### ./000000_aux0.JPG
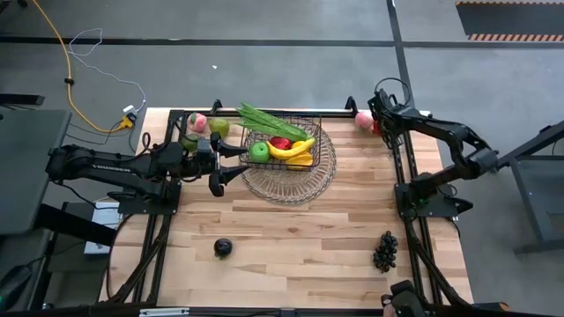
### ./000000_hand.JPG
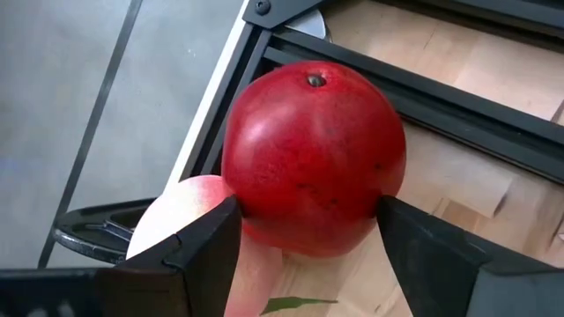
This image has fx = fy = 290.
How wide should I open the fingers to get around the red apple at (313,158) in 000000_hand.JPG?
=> About 6.7 cm.
